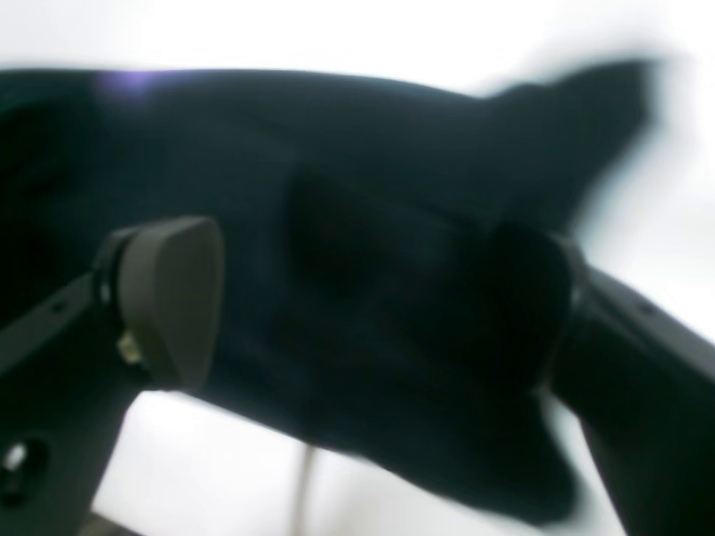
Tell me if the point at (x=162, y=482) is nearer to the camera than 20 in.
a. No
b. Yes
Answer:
b. Yes
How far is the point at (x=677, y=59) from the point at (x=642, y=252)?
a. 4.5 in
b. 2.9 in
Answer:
b. 2.9 in
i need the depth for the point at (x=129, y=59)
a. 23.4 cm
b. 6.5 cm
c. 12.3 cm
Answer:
a. 23.4 cm
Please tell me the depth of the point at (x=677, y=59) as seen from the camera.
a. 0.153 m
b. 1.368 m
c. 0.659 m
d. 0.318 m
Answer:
a. 0.153 m
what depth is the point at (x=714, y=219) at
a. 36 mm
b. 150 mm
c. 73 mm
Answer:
b. 150 mm
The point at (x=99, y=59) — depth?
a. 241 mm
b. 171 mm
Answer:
a. 241 mm
